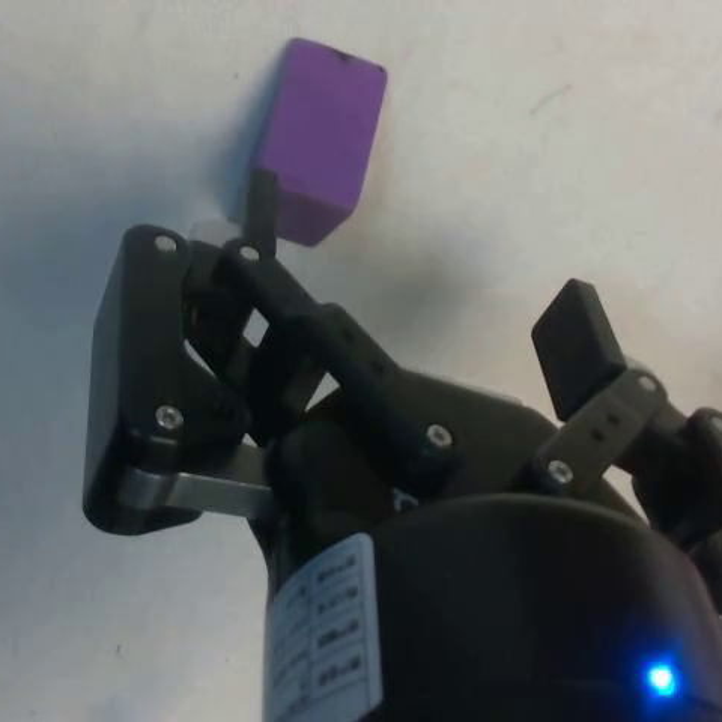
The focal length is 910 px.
**I'd like to know the width of the block @ 322,121. Spell it out.**
Three centimetres

**Please estimate the real-world length of the block @ 322,121, taking its longest visible dimension. Spell it out.**
Six centimetres

**Tell me how far into the scene the block @ 322,121 sits, measured from the camera. Spell it out.**
Twenty-five centimetres

